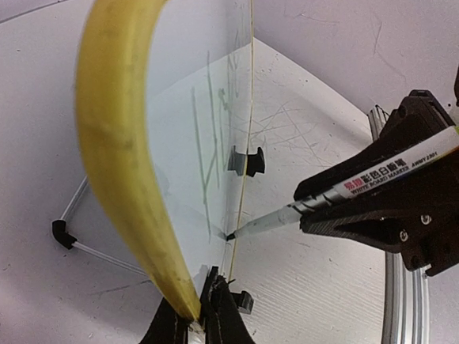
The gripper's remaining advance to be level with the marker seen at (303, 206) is 33 mm.
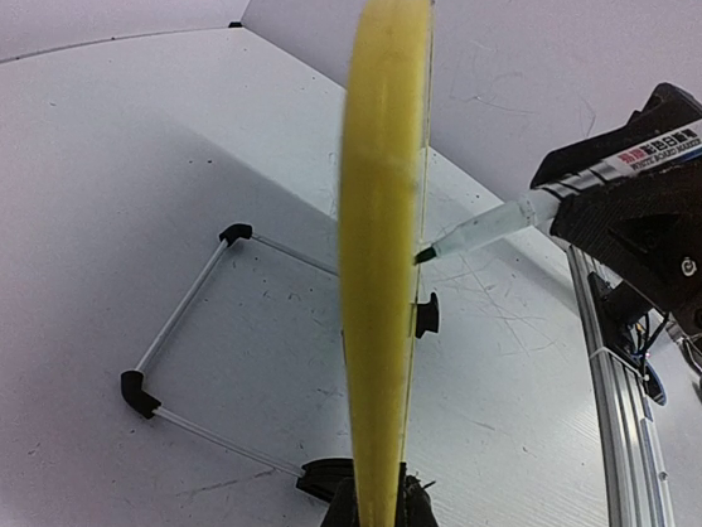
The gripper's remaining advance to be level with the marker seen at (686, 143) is 51 mm.
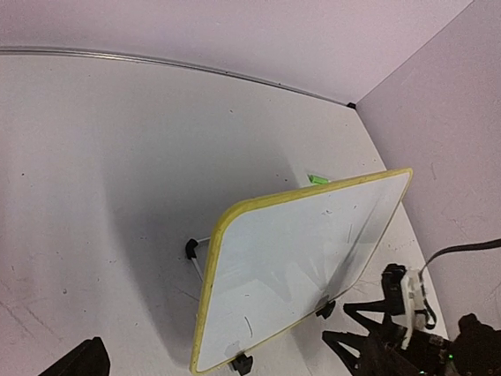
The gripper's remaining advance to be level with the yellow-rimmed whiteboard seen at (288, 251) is 138 mm.
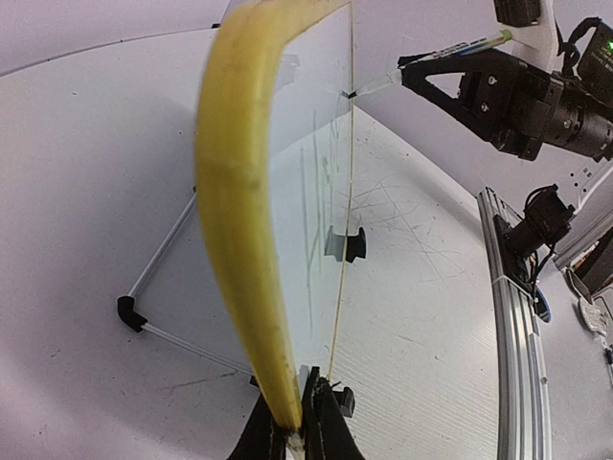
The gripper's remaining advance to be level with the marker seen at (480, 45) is 159 mm.
